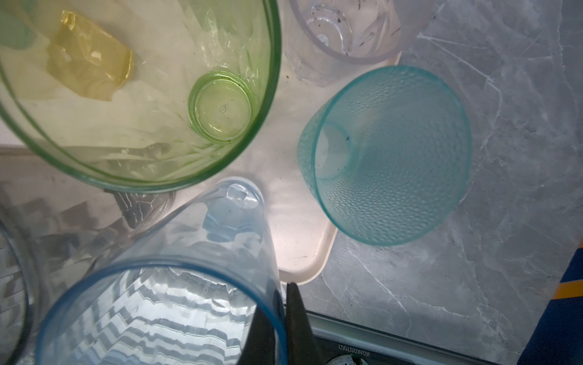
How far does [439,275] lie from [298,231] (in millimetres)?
186

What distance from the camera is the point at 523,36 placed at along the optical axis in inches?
8.55

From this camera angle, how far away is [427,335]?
0.260 meters

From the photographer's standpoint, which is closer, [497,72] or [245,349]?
[245,349]

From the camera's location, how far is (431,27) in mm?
205

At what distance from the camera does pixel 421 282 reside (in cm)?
24.7

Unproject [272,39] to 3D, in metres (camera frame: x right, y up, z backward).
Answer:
(-0.004, 0.038, -0.061)

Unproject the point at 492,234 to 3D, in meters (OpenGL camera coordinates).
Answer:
(0.253, -0.066, -0.249)

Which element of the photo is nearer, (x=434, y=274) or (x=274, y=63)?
(x=274, y=63)

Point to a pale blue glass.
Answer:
(151,315)

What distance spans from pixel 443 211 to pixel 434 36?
0.194 meters

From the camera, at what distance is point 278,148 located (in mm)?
202

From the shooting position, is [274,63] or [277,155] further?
[277,155]

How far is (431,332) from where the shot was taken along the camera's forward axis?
0.260m

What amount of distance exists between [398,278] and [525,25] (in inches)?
11.36

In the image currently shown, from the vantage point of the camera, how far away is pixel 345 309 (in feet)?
0.792

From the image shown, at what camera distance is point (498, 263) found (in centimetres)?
25.6
